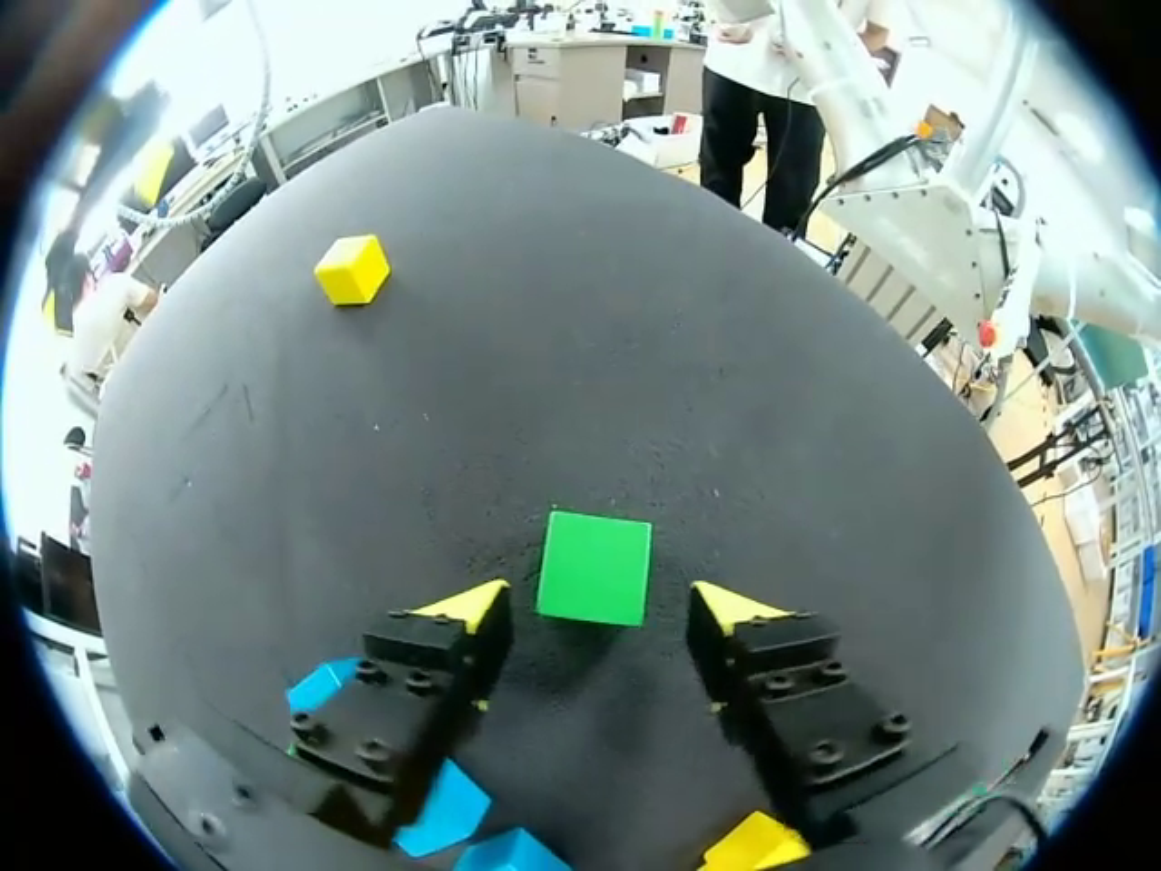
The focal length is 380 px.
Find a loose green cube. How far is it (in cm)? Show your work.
Position in the image: (595, 568)
Opposite edges: (541, 561), (648, 576)
Apparent size = sqrt((648 - 541)^2 + (576 - 561)^2) = 108 px
Real size ≈ 3.1 cm
Distance from the camera = focal length * real size / apparent size = 380 * 3.1 / 108 = 10.9 cm
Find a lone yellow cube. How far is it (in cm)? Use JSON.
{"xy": [354, 271], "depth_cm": 16.0}
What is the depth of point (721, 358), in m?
0.171
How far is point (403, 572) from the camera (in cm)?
12.8
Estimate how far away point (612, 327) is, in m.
0.176
